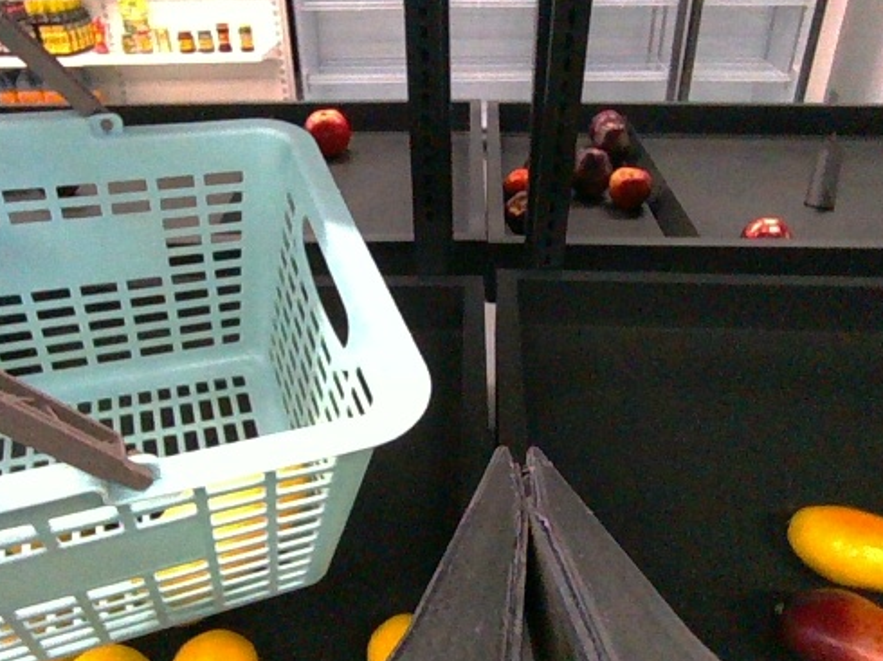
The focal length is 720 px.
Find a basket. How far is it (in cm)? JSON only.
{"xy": [119, 265], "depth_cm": 48.4}
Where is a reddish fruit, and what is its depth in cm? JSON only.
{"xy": [840, 631], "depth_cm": 50.1}
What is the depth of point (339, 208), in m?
0.410
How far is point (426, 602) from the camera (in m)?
0.070
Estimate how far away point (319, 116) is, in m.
1.386
